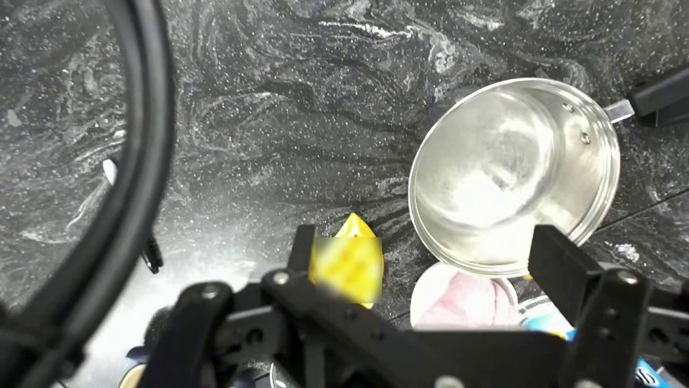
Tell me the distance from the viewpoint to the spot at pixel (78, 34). Roughly 36.9 centimeters.
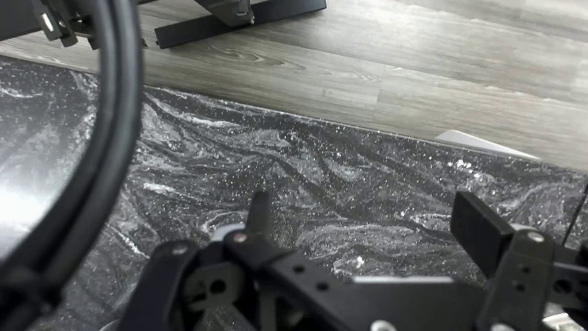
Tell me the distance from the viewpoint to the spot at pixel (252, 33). Roughly 135.3 centimeters.
